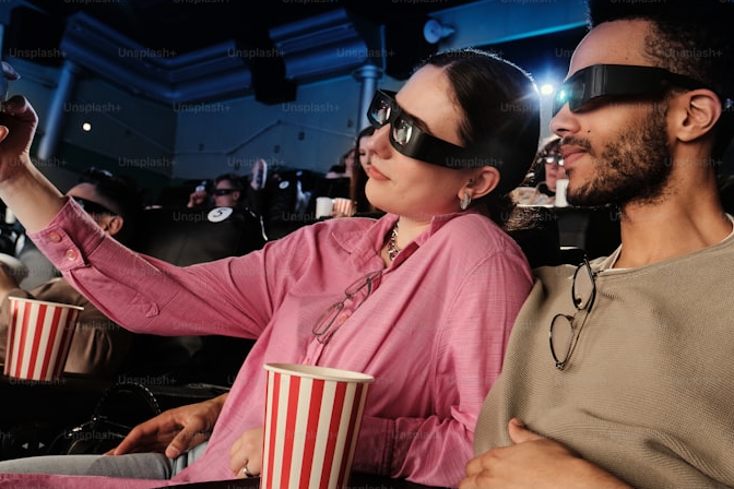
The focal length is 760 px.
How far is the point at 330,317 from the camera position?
1.29m

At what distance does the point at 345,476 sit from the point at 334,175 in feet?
16.3

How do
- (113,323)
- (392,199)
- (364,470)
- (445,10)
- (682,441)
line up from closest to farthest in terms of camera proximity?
(682,441) < (364,470) < (392,199) < (113,323) < (445,10)

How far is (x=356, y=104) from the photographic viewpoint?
9059 millimetres

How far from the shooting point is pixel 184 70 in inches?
448

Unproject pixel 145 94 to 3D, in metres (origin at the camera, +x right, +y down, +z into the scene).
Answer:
(-3.20, -2.17, 11.52)

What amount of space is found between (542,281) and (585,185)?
17 cm

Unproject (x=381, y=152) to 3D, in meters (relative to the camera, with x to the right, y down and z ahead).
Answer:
(0.03, -0.16, 1.32)

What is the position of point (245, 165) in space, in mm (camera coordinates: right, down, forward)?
(-1663, -1080, 10720)

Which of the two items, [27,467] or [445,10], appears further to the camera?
[445,10]

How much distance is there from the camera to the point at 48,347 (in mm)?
1618

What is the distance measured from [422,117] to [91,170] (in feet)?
5.98

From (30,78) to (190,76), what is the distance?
6.95 ft

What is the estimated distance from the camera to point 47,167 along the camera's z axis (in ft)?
33.9

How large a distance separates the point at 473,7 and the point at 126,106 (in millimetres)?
5627

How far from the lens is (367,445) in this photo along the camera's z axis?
1053mm

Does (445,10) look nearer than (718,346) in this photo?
No

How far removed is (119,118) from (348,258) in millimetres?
10514

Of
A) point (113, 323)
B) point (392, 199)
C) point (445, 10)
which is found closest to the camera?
point (392, 199)

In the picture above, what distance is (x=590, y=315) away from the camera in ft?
3.29

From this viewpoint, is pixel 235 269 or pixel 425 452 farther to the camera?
pixel 235 269

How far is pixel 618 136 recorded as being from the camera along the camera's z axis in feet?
3.54

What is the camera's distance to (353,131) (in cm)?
898
